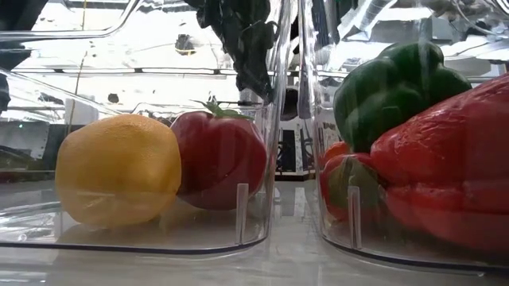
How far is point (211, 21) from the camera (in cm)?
48.5
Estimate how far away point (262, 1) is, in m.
0.500
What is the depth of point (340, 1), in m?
0.477
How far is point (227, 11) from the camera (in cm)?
47.6
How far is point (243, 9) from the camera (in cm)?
49.9
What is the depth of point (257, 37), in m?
0.404
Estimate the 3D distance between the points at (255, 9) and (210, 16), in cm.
8.9
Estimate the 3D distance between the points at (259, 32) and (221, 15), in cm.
12.0
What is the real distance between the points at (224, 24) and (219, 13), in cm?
2.4
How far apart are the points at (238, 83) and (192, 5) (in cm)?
17.3
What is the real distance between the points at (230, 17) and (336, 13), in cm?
19.8
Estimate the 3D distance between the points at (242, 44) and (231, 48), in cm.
8.3
